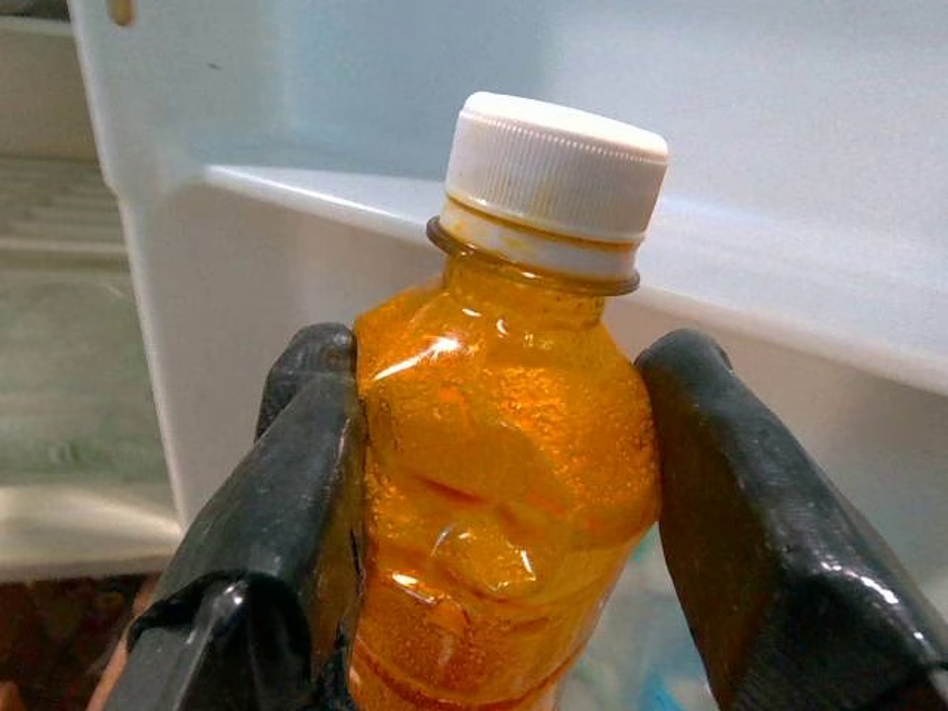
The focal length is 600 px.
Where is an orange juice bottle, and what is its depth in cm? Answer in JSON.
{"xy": [511, 467], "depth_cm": 7.7}
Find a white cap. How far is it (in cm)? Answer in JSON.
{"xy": [557, 171], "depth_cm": 7.1}
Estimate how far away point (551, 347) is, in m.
0.082
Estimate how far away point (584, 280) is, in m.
0.077
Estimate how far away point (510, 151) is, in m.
0.071
